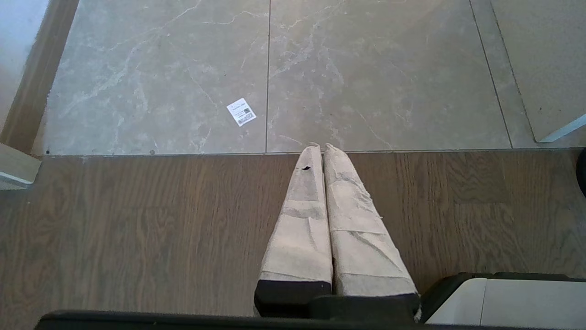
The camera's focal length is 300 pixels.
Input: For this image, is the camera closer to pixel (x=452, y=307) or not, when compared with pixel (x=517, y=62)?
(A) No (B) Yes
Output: B
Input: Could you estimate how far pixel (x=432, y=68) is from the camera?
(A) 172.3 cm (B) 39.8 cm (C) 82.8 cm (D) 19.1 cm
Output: C
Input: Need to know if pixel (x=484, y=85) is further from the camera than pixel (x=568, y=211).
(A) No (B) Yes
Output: B
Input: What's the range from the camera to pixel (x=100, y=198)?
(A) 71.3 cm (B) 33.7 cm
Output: A
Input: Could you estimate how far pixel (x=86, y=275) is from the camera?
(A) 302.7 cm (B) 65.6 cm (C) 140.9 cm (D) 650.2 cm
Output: B
